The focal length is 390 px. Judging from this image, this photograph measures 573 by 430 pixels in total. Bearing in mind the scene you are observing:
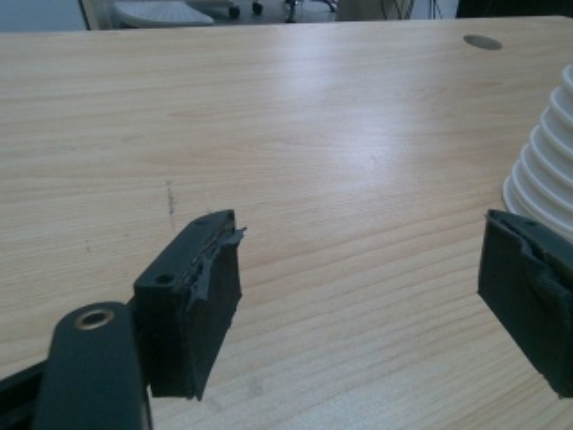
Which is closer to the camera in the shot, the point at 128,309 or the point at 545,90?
the point at 128,309

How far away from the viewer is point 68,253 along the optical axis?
0.673 ft

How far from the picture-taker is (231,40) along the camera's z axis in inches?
16.51

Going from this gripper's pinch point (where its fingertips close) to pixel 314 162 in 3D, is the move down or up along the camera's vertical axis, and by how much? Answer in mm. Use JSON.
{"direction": "up", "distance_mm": 39}

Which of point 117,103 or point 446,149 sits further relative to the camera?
point 117,103

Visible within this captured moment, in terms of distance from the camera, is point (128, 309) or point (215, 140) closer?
point (128, 309)

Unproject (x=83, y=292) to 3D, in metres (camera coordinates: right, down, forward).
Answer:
(-0.094, 0.036, 0.189)

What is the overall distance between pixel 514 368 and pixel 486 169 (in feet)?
0.508

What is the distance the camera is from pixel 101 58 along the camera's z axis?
369mm

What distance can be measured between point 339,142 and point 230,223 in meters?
0.206

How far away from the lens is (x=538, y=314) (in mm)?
74

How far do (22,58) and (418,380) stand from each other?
1.333 feet

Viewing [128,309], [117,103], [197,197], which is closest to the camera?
[128,309]

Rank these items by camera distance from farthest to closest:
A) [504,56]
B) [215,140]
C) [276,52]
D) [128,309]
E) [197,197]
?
[504,56] > [276,52] > [215,140] > [197,197] > [128,309]

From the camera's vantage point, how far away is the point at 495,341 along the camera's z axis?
0.175m

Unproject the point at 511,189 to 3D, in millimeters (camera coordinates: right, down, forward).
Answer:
(146, -17, 240)

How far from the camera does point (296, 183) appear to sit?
25.3 centimetres

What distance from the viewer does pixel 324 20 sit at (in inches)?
82.49

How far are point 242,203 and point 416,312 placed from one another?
11.7 cm

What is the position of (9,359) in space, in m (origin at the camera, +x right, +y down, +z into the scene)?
(-0.111, 0.058, 0.165)

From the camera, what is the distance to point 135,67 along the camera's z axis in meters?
0.360

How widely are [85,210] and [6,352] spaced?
0.084 m

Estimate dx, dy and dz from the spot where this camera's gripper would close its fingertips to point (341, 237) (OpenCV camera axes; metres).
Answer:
(0.012, 0.011, 0.109)

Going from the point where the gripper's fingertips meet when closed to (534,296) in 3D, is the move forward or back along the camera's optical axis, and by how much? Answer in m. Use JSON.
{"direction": "back", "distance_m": 0.035}

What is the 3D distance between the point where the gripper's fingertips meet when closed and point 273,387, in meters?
0.087

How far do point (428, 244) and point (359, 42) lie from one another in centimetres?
30.8

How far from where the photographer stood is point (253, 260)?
0.674 ft
